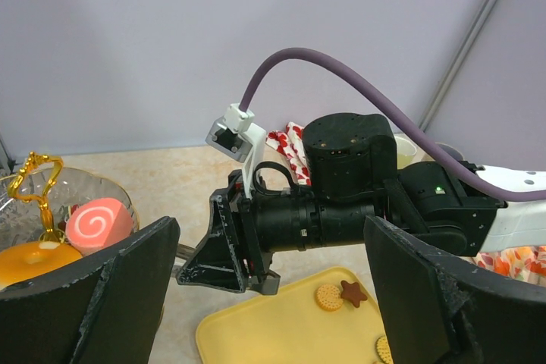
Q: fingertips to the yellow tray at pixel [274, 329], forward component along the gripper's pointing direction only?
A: Around 7 cm to go.
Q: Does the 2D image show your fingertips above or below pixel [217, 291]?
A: In the 2D image, the fingertips are above pixel [217, 291].
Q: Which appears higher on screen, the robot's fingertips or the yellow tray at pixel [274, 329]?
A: In the picture, the robot's fingertips appear higher than the yellow tray at pixel [274, 329].
